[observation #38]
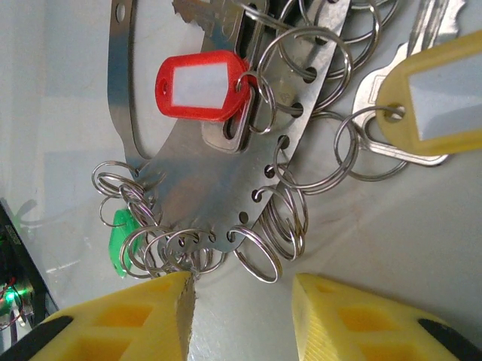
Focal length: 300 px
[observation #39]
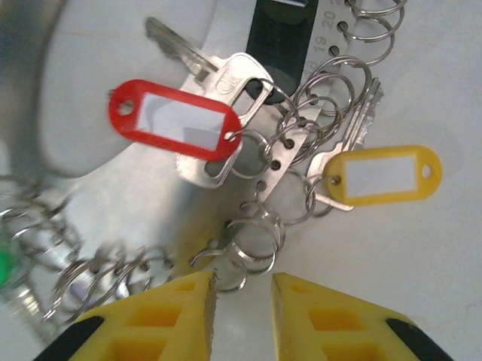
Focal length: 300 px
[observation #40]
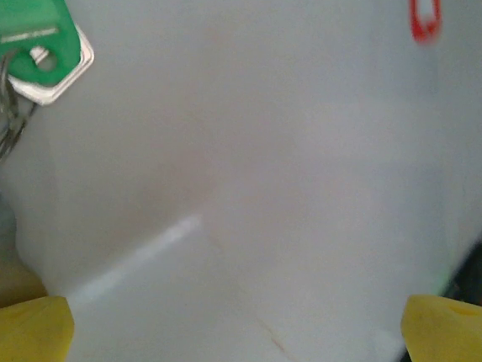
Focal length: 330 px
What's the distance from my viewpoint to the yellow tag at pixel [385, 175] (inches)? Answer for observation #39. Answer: Approx. 4.7 in
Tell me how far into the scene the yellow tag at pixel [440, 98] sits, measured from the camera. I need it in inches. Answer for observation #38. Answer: Approx. 2.3 in
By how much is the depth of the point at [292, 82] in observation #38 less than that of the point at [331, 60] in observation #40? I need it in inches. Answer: 3.2 in
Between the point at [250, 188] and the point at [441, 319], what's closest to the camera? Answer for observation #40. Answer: The point at [441, 319]
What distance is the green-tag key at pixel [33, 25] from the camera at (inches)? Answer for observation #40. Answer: Approx. 3.1 in
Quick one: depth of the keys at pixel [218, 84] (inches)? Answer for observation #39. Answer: Approx. 4.3 in
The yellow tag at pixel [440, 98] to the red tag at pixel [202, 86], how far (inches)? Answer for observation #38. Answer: Approx. 2.7 in
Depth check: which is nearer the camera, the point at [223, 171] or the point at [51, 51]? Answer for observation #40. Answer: The point at [51, 51]
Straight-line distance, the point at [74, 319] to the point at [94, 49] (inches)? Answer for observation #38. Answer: Approx. 5.9 in
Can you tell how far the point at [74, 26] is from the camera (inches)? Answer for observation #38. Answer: Approx. 6.9 in
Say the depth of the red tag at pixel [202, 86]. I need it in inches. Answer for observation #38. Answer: Approx. 3.9 in
